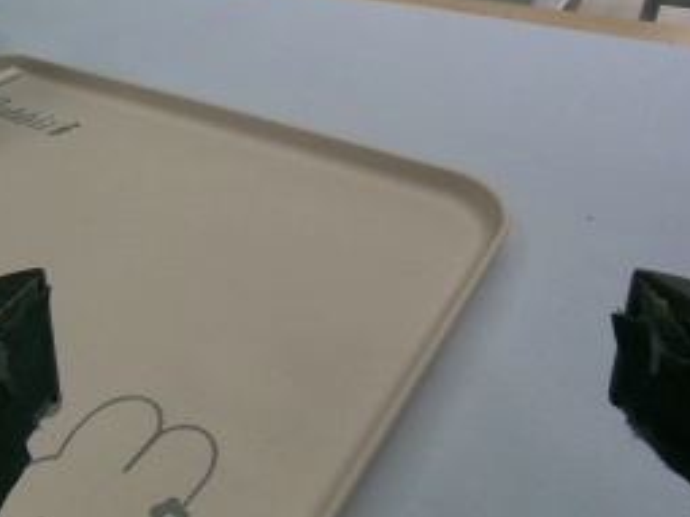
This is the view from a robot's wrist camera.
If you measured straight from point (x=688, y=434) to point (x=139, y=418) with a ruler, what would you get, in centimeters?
15.6 cm
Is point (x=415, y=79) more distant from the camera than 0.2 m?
yes
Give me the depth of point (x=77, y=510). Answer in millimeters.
161 mm
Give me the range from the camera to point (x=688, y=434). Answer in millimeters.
80 mm
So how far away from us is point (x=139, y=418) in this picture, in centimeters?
18.5 cm
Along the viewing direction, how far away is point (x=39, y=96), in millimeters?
360 mm
